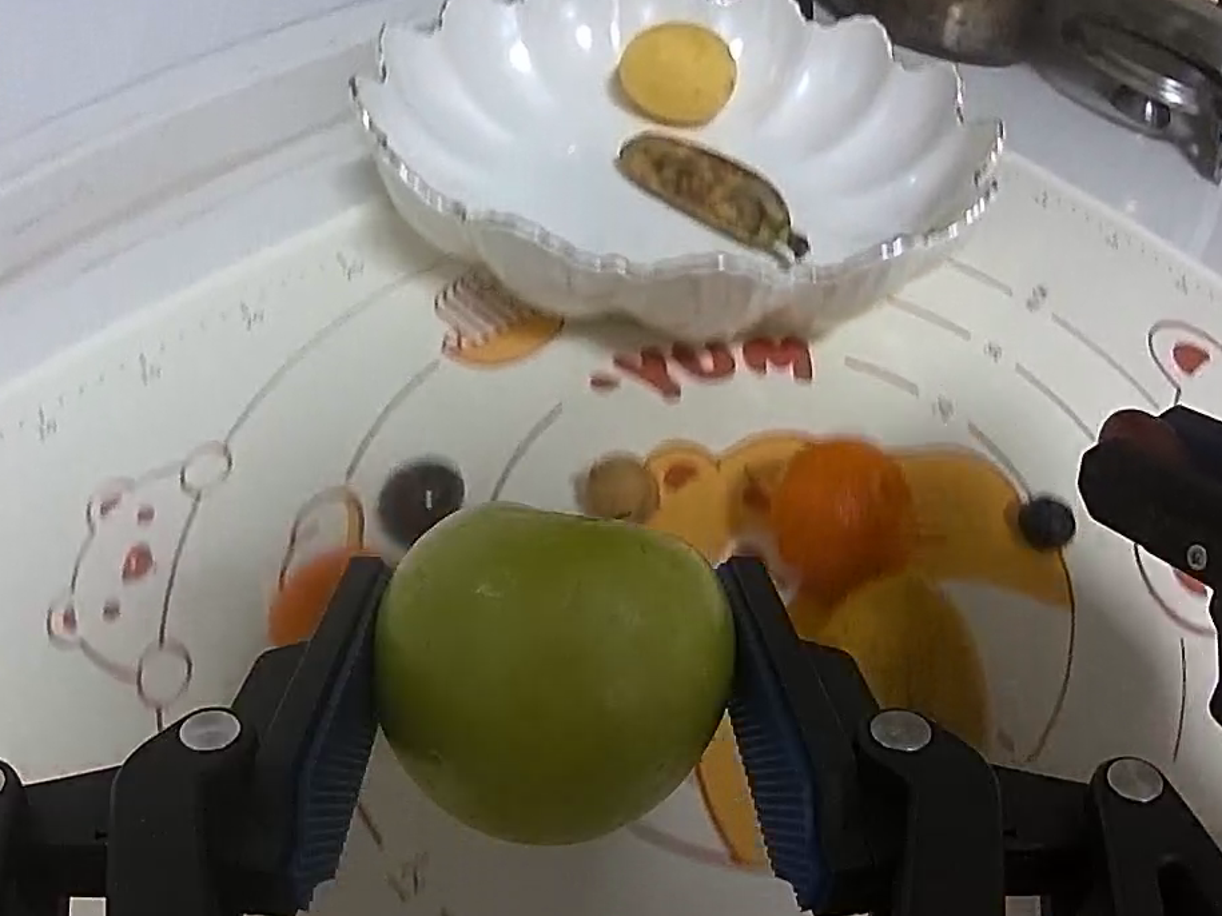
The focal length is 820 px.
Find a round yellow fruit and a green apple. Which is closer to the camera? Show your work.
Round yellow fruit: pixel (677, 71), depth ≈ 39.5 cm
Green apple: pixel (557, 676), depth ≈ 8.5 cm
Comparison: 8.5 < 39.5
Closer to the camera: green apple
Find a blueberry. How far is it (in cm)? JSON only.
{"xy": [1047, 522], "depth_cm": 23.8}
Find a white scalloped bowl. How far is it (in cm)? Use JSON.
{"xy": [884, 128], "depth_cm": 38.8}
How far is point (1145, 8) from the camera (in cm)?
55.4
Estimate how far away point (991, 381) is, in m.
0.30
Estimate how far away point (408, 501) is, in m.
0.24
